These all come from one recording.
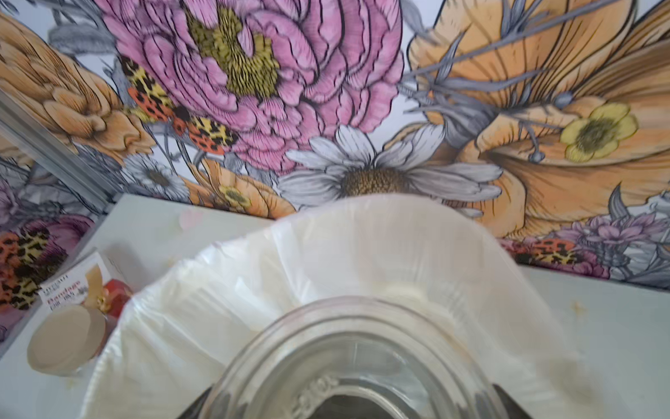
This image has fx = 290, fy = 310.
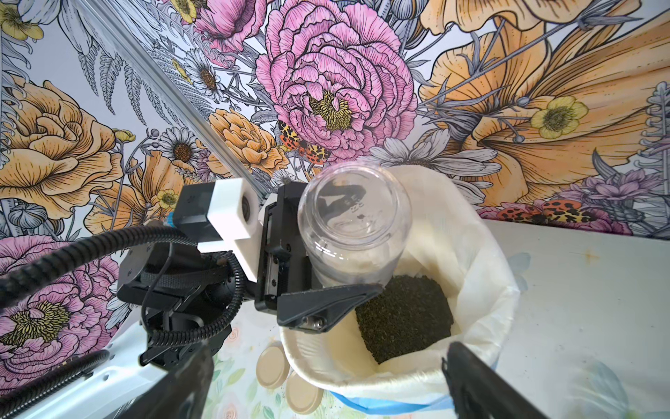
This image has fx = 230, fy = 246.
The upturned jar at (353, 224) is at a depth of 16.3 cm.
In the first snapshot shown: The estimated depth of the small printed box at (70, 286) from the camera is 48.7 cm.
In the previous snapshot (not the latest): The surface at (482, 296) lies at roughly 17.3 cm from the camera.
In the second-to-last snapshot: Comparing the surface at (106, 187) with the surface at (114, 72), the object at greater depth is the surface at (106, 187).
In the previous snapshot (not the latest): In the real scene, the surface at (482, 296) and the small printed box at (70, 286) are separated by 61.7 cm, point to point.
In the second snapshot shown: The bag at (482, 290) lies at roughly 23.8 cm from the camera.
